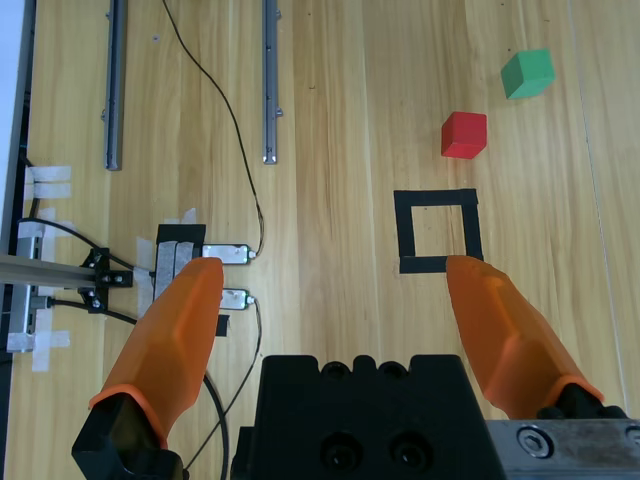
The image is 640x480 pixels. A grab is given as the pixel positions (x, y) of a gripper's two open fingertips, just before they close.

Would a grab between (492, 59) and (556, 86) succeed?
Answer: Yes

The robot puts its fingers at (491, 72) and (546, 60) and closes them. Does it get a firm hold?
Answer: Yes

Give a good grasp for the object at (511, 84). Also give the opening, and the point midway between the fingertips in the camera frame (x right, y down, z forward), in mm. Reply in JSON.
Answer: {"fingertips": [[493, 69], [551, 87]], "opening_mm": 78, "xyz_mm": [259, -217, 495]}

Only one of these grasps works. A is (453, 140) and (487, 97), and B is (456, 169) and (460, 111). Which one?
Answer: B

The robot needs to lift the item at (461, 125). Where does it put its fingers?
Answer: [[426, 146], [492, 131]]

